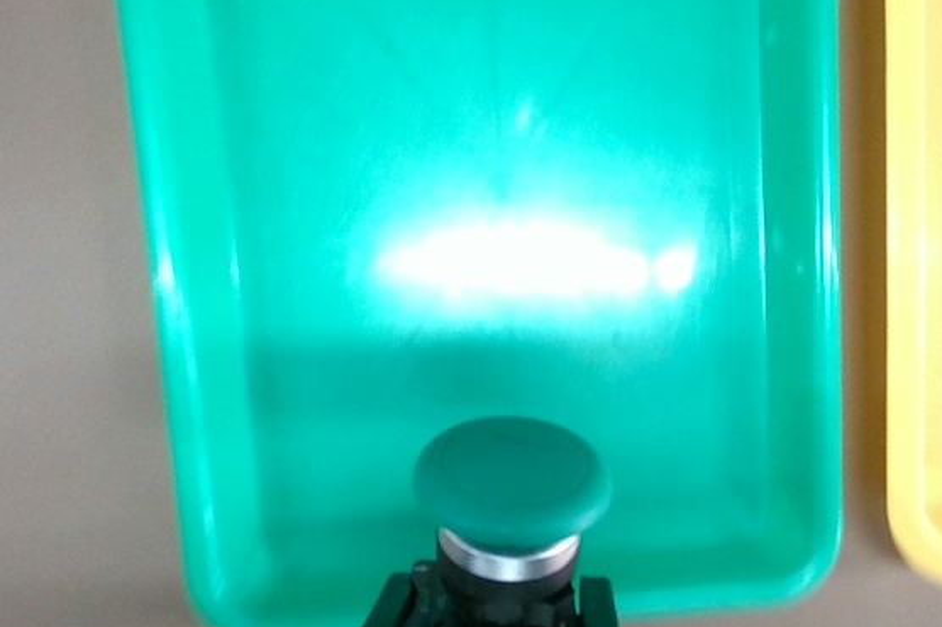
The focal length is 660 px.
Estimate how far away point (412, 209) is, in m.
0.257
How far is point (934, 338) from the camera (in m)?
0.275
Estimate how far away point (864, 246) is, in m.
0.262
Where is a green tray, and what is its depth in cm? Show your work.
Location: (449, 195)
Edge pixels: (158, 307), (837, 300)
Span in pixels = sqrt((837 - 158)^2 + (307 - 300)^2) = 679 px
Physical span: about 24.9 cm
Distance from the camera = focal length * physical span / span in pixels = 660 * 24.9 / 679 = 24.2 cm
